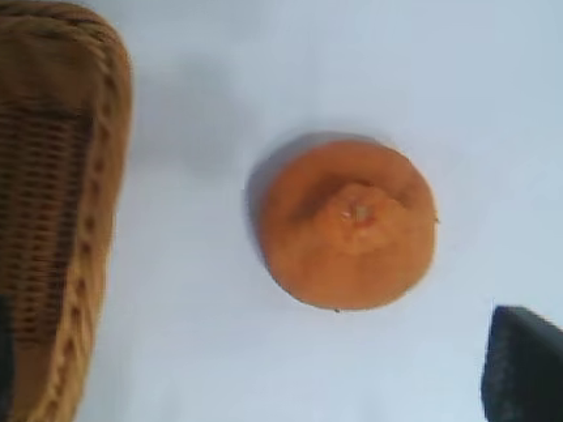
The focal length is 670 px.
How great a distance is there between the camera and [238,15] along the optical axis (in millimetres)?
351

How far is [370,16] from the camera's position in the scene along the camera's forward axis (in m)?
0.346

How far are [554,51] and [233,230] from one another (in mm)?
185

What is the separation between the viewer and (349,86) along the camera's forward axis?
1.138 feet

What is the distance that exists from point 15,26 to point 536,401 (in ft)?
0.823

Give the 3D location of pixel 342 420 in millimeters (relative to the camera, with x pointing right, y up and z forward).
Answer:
(30, -105, 346)

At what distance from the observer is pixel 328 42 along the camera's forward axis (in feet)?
1.141

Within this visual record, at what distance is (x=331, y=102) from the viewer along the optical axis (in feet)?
1.139

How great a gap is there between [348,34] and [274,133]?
6.4 centimetres

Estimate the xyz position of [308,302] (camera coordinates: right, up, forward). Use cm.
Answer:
(1.3, -4.5, 33.6)

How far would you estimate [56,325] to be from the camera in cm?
34.5

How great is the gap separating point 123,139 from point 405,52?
0.157m

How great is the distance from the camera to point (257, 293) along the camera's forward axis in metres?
0.350

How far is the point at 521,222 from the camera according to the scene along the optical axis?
13.45 inches

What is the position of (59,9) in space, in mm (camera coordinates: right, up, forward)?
(-93, 85, 274)

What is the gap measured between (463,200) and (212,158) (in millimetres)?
130

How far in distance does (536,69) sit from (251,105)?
144 mm

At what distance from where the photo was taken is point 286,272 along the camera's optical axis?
0.327 metres
